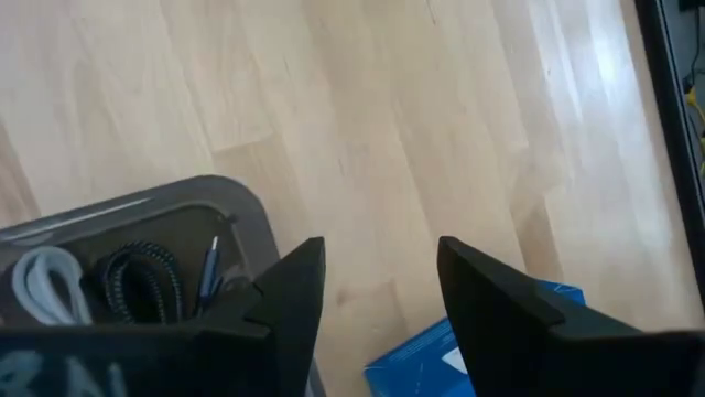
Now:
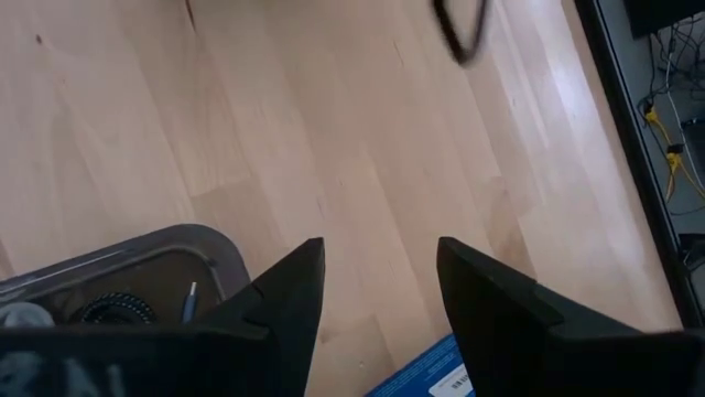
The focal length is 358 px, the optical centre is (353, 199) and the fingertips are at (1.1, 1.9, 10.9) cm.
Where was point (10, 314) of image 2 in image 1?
[38, 259]
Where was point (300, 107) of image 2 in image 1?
[325, 63]
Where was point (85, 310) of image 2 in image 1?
[110, 257]
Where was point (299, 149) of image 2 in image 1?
[322, 107]
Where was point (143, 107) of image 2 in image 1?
[165, 54]
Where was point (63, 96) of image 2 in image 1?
[83, 35]
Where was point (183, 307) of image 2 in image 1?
[204, 262]
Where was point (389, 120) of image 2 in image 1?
[416, 82]
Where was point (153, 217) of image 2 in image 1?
[175, 165]
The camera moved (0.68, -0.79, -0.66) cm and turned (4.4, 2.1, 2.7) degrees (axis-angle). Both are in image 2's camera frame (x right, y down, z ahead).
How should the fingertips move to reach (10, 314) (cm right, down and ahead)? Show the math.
Match in image 1: (38, 259)
Lens distortion: small
Corrected for the turn = (38, 259) rotated by (-4.4, -2.1, -2.7) degrees = (12, 306)
Shift in y = 306 - 314 = -8 px, too small to triangulate
Estimated depth ≈ 18.7 cm
Right of the camera ≈ -18.1 cm
Down from the camera ≈ 6.1 cm
Offset = (right, down, depth) - fingertips = (-18.1, 6.1, 18.7) - (1.1, 1.9, 10.9) = (-19.2, 4.2, 7.8) cm
Would closing now pinch that exact spot? no
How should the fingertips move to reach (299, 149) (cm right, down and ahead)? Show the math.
Match in image 1: (322, 107)
Lens distortion: small
Corrected for the turn = (322, 107) rotated by (-4.4, -2.1, -2.7) degrees = (306, 137)
Shift in y = 137 - 149 = -12 px
Pixels from centre = 137 - 199 = -62 px
Depth = (focal length · move down - pixels from centre · move ahead) / shift = (358 · (-0.79) - (-62) · (-0.66)) / (-12) = (-282.82 - 40.92) / (-12) = -323.74 / (-12) = 27.0 cm
Right of the camera = (x - centre x) · depth / focal length = (299 - 353) · 27.0 / 358 = -4.1 cm
Down from the camera = (y - centre y) · depth / focal length = (149 - 199) · 27.0 / 358 = -3.8 cm
Offset = (right, down, depth) - fingertips = (-4.1, -3.8, 27.0) - (1.1, 1.9, 10.9) = (-5.2, -5.7, 16.1) cm
Would closing now pinch that exact spot? no
